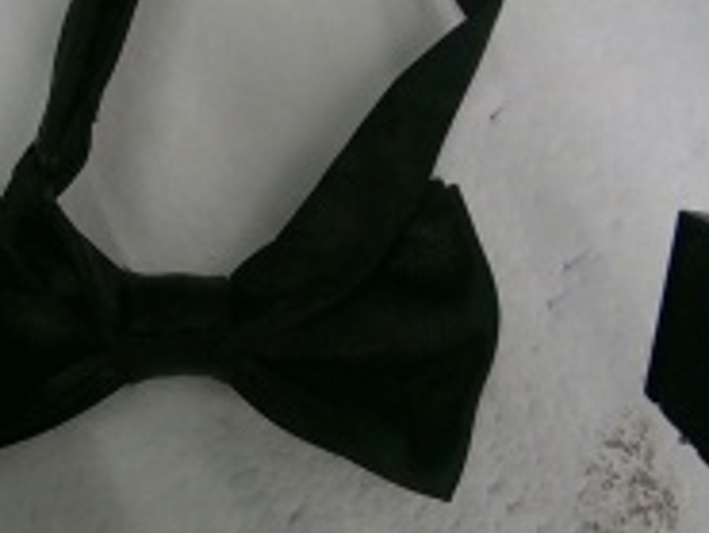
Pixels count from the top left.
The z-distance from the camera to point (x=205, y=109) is 13.5 cm.
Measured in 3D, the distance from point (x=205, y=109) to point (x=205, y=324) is 3.9 cm.
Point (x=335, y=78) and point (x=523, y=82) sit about 3.4 cm from each other.
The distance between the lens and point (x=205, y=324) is 11.6 cm.
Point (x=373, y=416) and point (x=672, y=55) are 9.0 cm apart.
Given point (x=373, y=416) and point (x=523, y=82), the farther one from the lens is point (x=523, y=82).
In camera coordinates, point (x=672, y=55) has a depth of 16.4 cm.
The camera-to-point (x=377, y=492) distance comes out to 13.6 cm.
